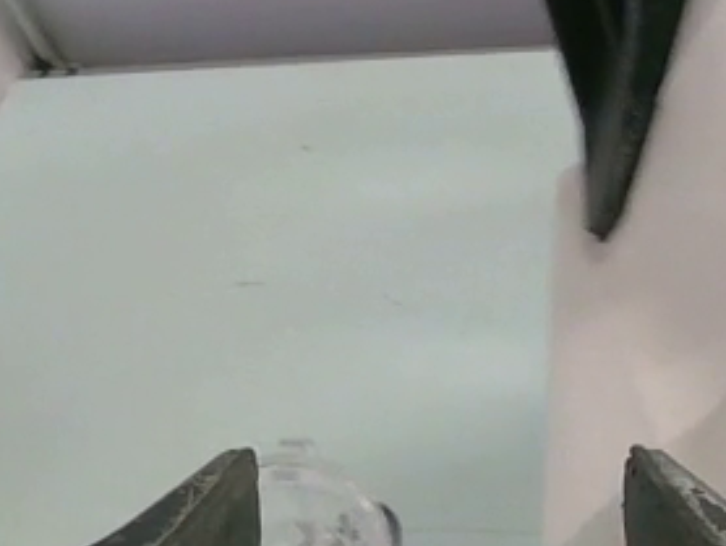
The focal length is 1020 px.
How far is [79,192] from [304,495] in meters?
0.50

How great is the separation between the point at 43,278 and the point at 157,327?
12.4 centimetres

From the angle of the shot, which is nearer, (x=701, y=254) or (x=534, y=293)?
(x=701, y=254)

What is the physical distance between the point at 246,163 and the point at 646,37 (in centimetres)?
66.8

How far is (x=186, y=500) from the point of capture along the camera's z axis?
124 millimetres

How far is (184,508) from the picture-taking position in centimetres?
12.0

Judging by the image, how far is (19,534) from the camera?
0.67 metres

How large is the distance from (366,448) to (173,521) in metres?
0.54

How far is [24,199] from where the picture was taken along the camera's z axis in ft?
2.92

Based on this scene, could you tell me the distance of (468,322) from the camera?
0.69 m

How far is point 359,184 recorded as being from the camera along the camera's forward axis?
31.55 inches

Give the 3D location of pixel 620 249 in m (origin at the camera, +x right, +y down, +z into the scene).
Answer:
(0.054, -0.005, 0.212)

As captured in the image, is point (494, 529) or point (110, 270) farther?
point (110, 270)

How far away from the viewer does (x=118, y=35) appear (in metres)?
1.03

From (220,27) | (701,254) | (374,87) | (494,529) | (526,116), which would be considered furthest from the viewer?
(220,27)

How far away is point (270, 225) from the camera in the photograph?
0.80 m

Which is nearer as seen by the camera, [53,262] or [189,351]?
[189,351]

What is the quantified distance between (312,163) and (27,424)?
29.2 cm

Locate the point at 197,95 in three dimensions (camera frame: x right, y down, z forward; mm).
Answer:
(-143, -154, 924)

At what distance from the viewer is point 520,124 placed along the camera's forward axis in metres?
0.80

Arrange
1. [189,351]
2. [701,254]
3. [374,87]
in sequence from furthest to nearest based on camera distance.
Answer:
[374,87]
[189,351]
[701,254]

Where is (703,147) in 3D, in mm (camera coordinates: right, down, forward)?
(62, -23, 182)

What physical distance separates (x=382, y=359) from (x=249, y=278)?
0.446 ft
